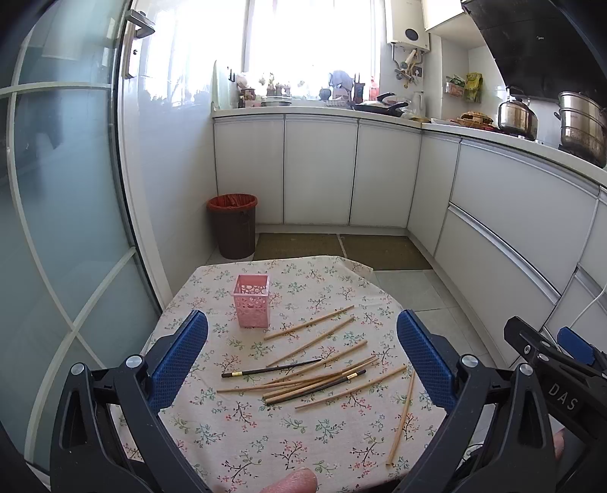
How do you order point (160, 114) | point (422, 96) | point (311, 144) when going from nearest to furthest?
1. point (160, 114)
2. point (311, 144)
3. point (422, 96)

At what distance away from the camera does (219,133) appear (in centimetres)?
113.9

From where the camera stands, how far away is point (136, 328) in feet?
1.386

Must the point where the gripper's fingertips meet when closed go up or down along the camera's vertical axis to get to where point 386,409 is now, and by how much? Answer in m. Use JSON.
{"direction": "down", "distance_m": 0.255}

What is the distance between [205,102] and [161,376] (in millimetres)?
1261

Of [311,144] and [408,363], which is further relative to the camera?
[311,144]

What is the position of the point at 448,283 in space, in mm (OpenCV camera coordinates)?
(742, 178, 1032)

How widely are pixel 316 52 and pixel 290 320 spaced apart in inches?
77.33

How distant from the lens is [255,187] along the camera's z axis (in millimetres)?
1310

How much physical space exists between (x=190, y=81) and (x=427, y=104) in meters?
1.667

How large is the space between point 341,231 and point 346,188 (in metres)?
0.296

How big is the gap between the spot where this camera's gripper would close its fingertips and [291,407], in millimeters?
322

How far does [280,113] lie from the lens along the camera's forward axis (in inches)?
43.18

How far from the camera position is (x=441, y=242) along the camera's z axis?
3.464 ft

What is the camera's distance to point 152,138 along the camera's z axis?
0.589 m

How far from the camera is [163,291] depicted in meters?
0.551

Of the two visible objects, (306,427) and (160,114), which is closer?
(306,427)

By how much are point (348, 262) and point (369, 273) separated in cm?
9.4

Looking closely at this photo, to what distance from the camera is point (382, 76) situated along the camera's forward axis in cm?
140.7

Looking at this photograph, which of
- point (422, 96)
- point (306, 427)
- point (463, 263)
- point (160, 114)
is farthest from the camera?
point (422, 96)

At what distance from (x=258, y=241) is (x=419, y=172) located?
106.7 centimetres

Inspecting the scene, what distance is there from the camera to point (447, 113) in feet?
4.103

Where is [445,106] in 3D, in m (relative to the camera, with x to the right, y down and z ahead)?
(1.021, -1.021, 1.228)

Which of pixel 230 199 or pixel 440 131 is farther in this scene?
pixel 230 199

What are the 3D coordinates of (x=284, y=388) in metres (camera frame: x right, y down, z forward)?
(-0.035, 0.256, 0.372)

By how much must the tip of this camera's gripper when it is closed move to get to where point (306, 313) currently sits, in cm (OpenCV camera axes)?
(0.7, 12.2, 42.5)

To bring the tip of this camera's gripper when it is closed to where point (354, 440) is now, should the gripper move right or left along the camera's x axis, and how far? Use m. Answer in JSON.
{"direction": "right", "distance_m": 0.083}
